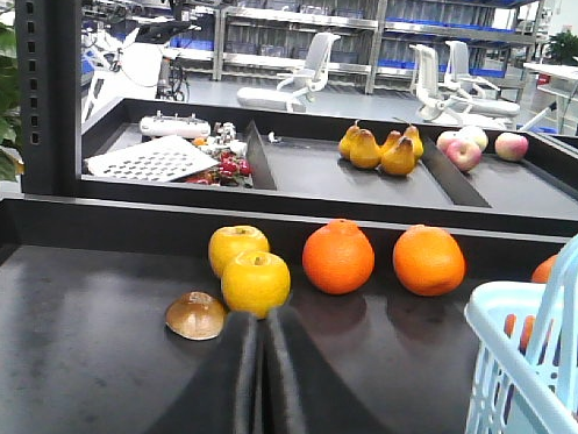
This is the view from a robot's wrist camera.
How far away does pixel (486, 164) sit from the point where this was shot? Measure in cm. 150.5 cm
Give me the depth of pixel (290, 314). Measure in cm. 11.5 cm
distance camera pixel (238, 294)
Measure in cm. 64.1 cm
